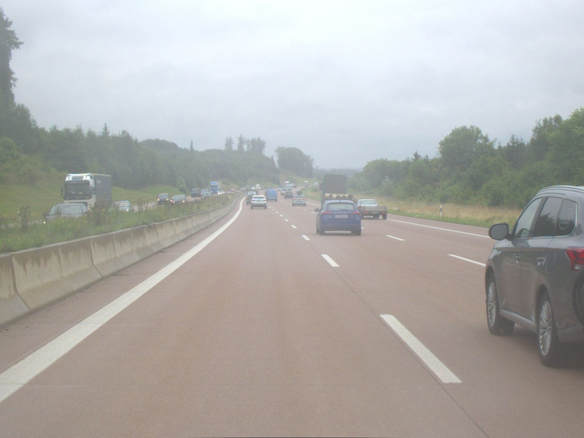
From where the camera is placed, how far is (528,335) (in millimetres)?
12510

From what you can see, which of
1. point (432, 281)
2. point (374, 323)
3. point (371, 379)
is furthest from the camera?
point (432, 281)

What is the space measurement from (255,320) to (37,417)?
23.3ft

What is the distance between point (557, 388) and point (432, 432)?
7.44ft

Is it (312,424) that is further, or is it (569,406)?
(569,406)

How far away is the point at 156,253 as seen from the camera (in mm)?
31332

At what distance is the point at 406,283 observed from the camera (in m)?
22.7

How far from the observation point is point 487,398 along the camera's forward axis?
32.0ft

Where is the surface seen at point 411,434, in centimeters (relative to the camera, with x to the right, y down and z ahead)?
(78, 140, 818)

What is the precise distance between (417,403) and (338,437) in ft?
4.68

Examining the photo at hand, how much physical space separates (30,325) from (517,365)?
6181 millimetres

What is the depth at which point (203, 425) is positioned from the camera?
842cm

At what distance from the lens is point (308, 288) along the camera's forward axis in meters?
21.0

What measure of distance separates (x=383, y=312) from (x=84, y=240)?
22.1ft

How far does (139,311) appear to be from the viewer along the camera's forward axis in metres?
16.7

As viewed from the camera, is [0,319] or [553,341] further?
[0,319]

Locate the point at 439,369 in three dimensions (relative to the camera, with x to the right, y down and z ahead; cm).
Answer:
(133, 134, 1125)

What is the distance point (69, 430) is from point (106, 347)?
4.54 meters

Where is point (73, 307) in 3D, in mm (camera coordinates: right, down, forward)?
(-3019, 1220, 17249)

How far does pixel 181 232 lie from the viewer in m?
41.2

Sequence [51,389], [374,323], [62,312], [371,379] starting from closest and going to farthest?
[51,389]
[371,379]
[374,323]
[62,312]

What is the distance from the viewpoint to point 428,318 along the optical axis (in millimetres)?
16112

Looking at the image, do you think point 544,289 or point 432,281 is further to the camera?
point 432,281
